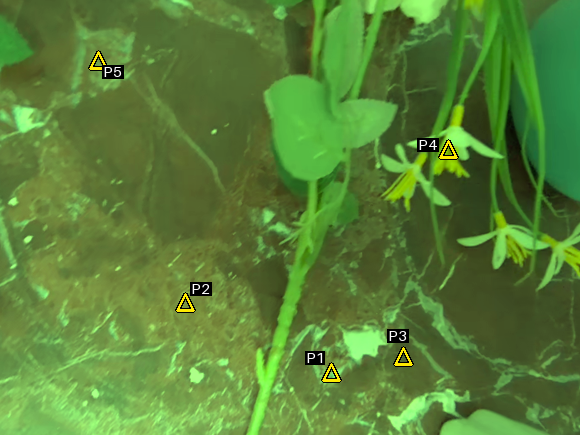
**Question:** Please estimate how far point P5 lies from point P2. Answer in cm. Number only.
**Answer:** 10.5

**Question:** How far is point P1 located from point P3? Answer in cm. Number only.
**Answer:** 3.7

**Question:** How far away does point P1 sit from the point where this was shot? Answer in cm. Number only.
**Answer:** 19.4

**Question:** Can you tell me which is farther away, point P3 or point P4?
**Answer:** point P3

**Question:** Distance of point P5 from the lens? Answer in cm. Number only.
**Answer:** 18.3

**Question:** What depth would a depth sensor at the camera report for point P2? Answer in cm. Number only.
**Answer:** 18.1

